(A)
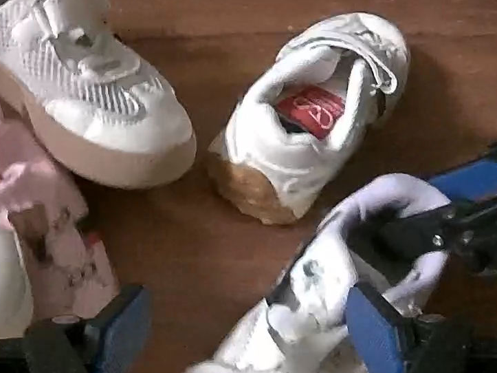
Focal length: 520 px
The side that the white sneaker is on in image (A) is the right.
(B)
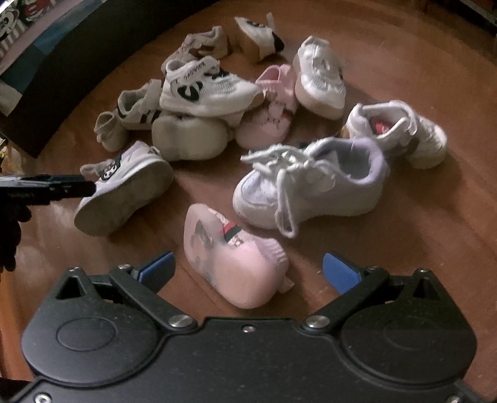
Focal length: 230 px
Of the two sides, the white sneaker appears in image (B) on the right.
